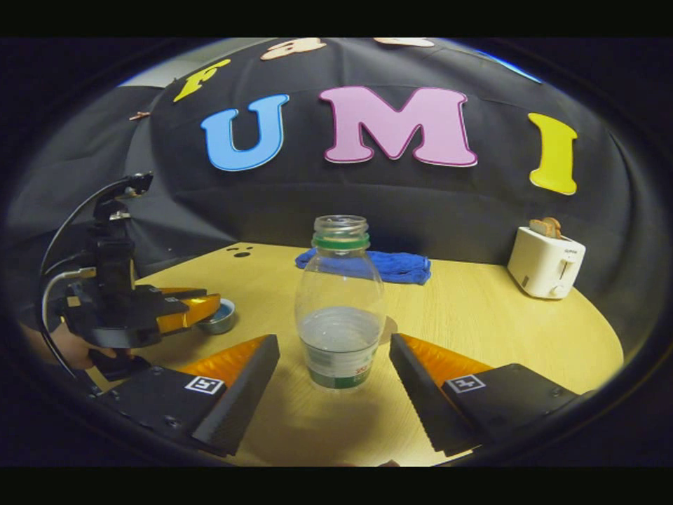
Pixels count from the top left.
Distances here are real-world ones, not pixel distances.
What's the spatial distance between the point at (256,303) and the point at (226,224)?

Around 16.9 inches.

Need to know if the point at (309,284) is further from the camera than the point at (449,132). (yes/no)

No.

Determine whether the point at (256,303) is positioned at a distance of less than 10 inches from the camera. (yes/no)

No.

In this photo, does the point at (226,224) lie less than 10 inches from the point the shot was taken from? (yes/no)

No.

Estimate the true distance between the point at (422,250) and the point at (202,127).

Around 31.5 inches.

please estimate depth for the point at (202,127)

Around 20.4 inches.

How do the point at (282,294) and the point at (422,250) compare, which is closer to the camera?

The point at (282,294).

